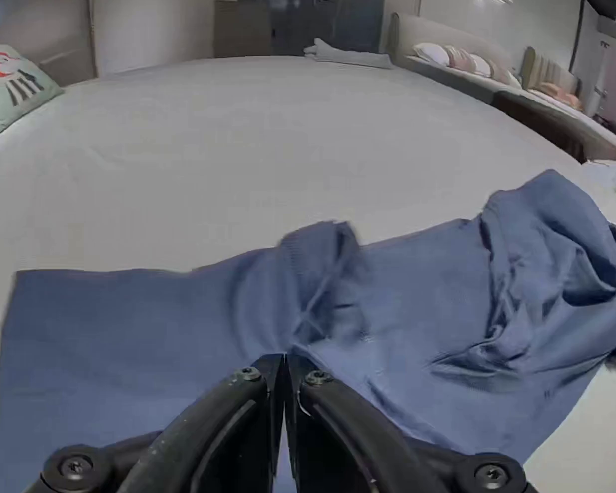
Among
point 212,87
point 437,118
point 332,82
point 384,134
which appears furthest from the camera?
point 332,82

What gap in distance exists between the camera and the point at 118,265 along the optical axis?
6.15 inches

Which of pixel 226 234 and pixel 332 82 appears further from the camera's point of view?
pixel 332 82

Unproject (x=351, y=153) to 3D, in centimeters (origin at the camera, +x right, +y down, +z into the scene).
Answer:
(4.7, -9.9, 29.1)

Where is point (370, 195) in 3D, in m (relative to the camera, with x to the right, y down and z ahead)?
(0.053, -0.042, 0.233)

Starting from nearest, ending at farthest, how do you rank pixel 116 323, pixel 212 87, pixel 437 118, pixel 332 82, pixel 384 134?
pixel 116 323 → pixel 384 134 → pixel 437 118 → pixel 212 87 → pixel 332 82

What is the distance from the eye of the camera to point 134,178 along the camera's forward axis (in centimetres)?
23.0

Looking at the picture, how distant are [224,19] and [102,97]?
133.0cm

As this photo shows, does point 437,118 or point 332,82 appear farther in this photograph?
point 332,82

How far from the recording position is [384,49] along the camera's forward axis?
8.087ft

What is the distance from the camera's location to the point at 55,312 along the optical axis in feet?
0.410

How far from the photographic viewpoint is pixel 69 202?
0.647ft

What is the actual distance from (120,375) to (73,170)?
257 mm

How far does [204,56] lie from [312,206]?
261.5cm

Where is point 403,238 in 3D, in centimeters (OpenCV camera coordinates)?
(6.9, -0.5, 19.7)

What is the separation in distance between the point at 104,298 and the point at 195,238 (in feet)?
0.237

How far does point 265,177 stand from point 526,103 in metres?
1.875

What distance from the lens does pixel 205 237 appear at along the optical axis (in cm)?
18.1

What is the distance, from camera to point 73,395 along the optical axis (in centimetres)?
10.2

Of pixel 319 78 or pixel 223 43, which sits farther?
pixel 223 43

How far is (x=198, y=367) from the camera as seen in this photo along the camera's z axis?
0.128 metres

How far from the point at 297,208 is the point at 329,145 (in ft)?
0.420

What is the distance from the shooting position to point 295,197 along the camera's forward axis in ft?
0.727
